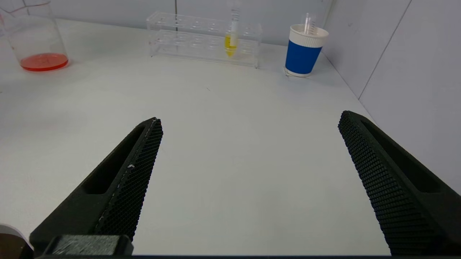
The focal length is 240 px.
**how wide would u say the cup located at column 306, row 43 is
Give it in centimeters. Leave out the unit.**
6.3

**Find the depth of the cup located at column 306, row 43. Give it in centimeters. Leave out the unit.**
45.5

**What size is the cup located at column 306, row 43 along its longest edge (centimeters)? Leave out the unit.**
9.0

